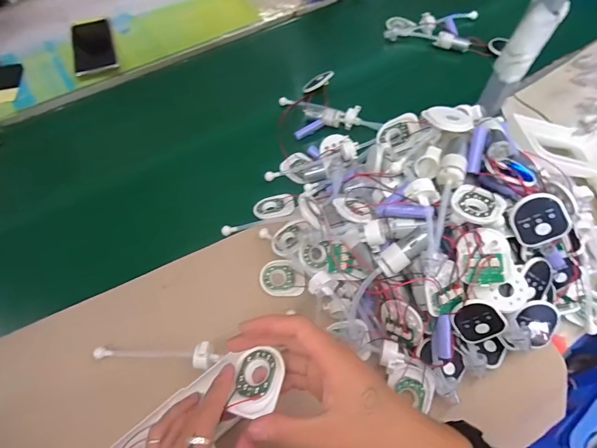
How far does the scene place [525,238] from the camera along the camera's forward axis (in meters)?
0.392

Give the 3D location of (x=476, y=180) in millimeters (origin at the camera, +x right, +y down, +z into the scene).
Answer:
(197, -48, 413)

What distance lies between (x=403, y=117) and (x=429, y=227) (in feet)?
0.628

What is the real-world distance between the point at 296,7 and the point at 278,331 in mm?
735

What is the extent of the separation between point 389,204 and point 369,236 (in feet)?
0.131

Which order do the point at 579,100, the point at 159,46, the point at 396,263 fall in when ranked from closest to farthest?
the point at 396,263, the point at 579,100, the point at 159,46

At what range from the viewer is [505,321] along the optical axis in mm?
399

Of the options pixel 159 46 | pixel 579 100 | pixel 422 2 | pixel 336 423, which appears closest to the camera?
pixel 336 423

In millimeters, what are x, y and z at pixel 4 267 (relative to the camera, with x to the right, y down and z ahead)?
(-621, 92, 791)

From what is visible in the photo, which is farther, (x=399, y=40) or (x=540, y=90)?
(x=399, y=40)

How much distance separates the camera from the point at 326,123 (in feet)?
2.036

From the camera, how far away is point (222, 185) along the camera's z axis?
92.5 centimetres

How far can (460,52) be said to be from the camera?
2.428ft

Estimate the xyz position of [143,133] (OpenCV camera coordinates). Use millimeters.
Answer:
(-326, -191, 789)

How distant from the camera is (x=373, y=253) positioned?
1.345 ft

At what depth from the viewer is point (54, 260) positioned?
85.6 centimetres

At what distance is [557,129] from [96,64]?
0.772 meters

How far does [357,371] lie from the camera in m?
0.292

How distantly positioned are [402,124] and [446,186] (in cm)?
13.8

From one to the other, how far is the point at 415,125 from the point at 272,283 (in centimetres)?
27.8

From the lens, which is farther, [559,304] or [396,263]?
[559,304]

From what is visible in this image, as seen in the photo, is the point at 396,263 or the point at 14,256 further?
the point at 14,256

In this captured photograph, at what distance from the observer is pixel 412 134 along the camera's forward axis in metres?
0.483
